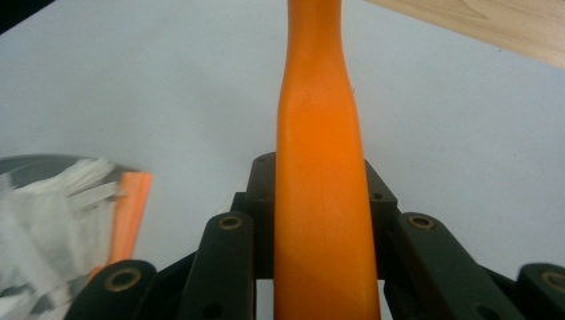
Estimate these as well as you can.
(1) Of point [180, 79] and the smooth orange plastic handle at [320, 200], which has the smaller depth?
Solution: The smooth orange plastic handle at [320, 200].
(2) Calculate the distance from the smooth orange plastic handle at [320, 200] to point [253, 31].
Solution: 19.9 centimeters.
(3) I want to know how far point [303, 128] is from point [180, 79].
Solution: 17.0 centimeters.
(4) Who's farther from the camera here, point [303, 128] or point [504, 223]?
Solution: Point [504, 223].
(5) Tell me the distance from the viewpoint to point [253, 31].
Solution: 23.2 centimeters.
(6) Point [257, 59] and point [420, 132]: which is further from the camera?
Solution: Point [257, 59].
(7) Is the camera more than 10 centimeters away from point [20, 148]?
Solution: Yep.
